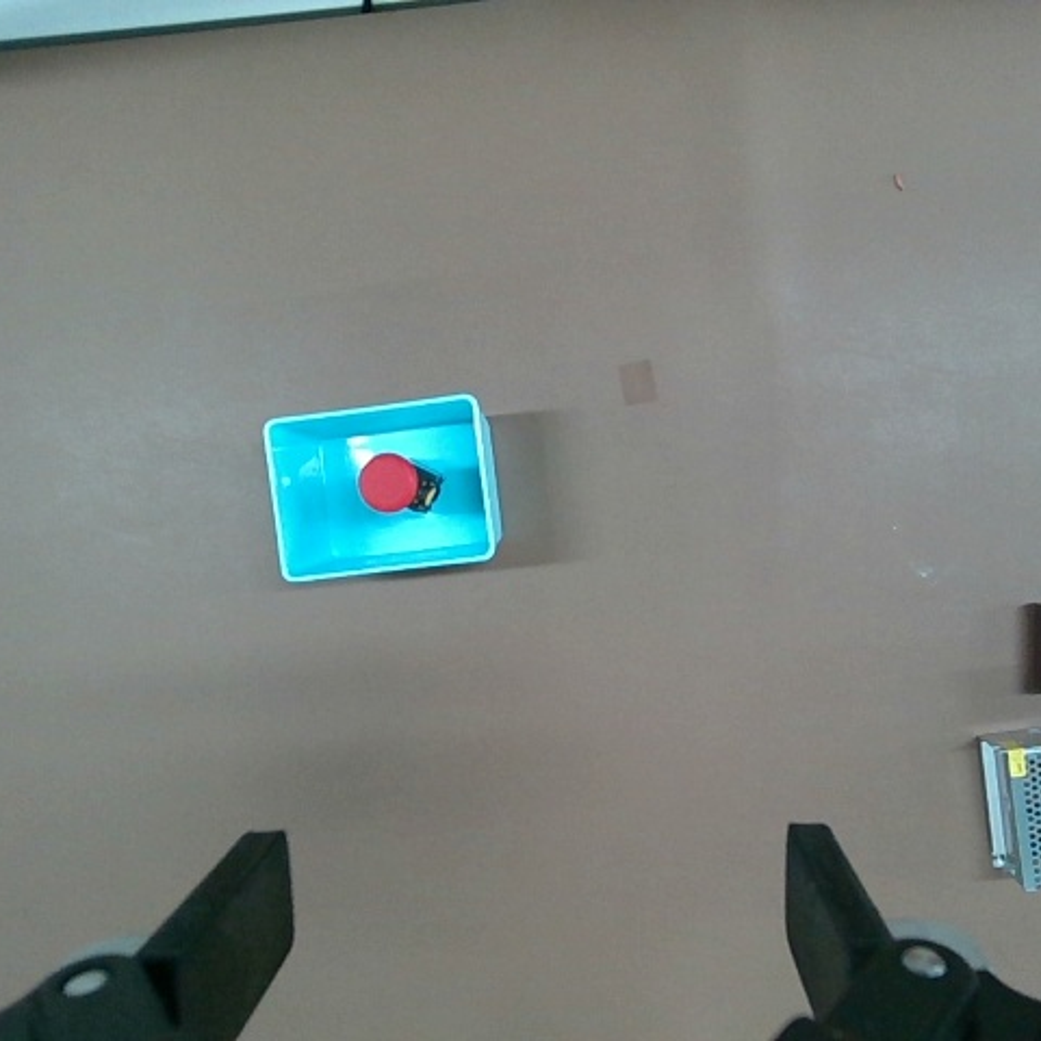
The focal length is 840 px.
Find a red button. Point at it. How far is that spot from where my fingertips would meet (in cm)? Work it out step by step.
Where the fingertips would meet: at (543, 847), depth ≈ 16.4 cm
Red button: at (389, 482), depth ≈ 53.6 cm
Forward = object depth - fingertip depth = 53.6 - 16.4 = 37.2 cm
Right of the fingertips ≈ -12.2 cm
Down from the fingertips ≈ -9.2 cm
Total distance = √(forward² + right² + down²) = √(37.2² + (-12.2)² + (-9.2)²) = 40.2 cm
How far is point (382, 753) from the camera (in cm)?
62.4
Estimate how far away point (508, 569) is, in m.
0.613
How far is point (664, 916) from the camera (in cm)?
61.6
